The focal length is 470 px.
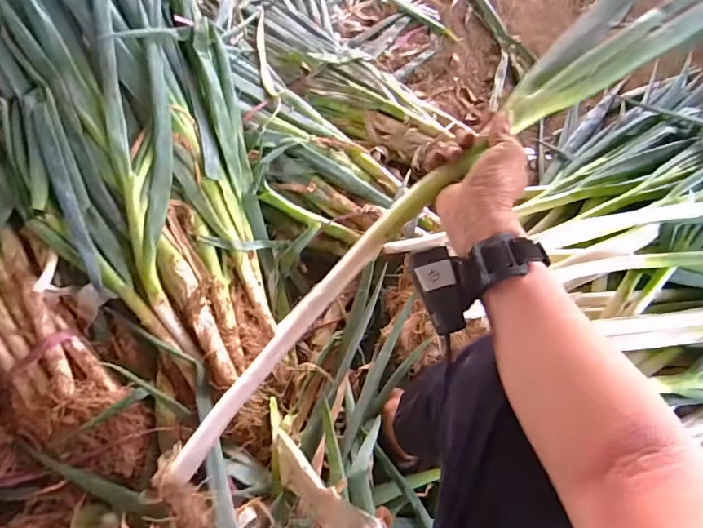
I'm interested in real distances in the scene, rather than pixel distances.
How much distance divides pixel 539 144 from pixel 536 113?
2.309 feet

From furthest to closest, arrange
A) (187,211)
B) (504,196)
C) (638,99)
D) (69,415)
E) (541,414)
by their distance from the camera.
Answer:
(638,99) → (187,211) → (69,415) → (504,196) → (541,414)

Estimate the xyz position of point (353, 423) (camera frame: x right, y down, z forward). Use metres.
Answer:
(0.006, 0.230, 0.676)

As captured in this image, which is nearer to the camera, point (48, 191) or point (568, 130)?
point (48, 191)

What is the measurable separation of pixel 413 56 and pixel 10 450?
3.875 feet

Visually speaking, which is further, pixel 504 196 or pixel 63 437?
pixel 63 437

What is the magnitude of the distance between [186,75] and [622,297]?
33.12 inches

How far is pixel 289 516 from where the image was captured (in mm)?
639

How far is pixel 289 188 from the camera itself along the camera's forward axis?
2.978 ft

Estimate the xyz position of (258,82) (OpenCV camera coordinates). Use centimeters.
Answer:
(-20.0, -39.8, 103.5)

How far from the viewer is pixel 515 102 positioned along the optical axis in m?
0.427

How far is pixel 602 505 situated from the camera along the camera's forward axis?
10.55 inches

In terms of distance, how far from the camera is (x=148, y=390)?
0.714 metres

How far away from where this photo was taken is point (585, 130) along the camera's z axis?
1.039m

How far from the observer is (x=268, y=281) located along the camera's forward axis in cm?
86.0

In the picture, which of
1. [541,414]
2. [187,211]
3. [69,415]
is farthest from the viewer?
[187,211]

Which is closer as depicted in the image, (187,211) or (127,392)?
(127,392)

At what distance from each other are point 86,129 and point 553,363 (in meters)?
0.755

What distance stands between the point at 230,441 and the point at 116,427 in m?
0.162

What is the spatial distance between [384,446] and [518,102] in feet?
1.657

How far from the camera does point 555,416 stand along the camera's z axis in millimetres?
303

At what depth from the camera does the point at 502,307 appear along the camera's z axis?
1.140ft

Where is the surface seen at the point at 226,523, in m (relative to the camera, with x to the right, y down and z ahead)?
(-0.154, 0.325, 0.600)
